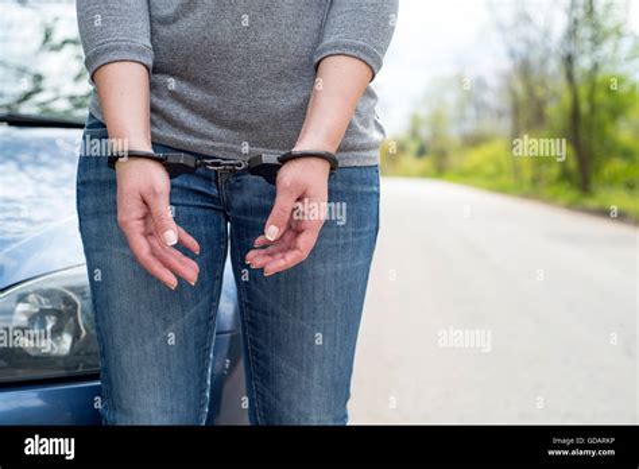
End to end, the handcuff chain spans about 0.05 metres.
The real width of the blue jeans is roughly 0.29 metres.
The handcuff chain is roughly 0.01 metres across.
